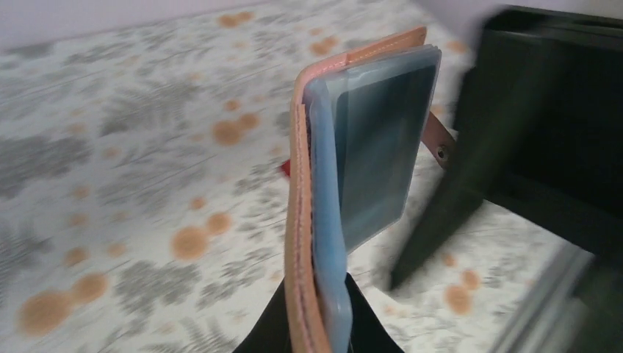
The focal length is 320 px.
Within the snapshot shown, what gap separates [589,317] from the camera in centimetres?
46.6

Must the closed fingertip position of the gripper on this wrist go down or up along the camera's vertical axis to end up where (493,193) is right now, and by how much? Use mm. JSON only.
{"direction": "up", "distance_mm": 27}

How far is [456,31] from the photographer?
82.5 cm

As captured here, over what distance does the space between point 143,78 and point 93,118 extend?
9.8 cm

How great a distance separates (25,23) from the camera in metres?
0.44

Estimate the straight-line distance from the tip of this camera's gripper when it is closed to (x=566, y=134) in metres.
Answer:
0.09

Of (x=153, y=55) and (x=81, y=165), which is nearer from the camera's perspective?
(x=81, y=165)

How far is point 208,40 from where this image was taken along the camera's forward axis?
56.0 cm

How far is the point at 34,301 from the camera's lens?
313 millimetres

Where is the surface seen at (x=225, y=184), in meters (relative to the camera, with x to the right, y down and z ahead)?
(-0.117, 0.013, 0.429)

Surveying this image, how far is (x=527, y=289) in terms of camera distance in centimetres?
46.8

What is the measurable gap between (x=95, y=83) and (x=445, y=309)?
1.913 ft

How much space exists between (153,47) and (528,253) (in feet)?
2.28

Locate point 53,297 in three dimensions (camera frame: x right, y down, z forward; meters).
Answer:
(-0.263, 0.123, 0.318)

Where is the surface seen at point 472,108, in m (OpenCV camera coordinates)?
(0.045, -0.019, 0.089)

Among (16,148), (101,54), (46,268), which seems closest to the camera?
(46,268)

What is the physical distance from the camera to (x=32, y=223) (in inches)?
13.66

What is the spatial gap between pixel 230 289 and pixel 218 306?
0.071 ft

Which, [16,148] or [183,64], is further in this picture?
[183,64]

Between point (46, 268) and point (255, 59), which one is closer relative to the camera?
point (46, 268)

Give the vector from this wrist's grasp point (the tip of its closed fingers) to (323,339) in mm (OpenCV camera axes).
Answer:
(0, -3, -35)

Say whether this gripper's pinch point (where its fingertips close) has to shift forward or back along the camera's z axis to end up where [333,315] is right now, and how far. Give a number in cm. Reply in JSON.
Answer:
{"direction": "back", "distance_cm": 3.3}

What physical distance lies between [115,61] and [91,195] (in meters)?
0.23

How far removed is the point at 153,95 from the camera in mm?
472

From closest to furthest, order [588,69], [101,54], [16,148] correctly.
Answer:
[588,69] < [16,148] < [101,54]

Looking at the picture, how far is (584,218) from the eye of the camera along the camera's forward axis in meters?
0.10

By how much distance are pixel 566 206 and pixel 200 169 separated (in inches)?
15.87
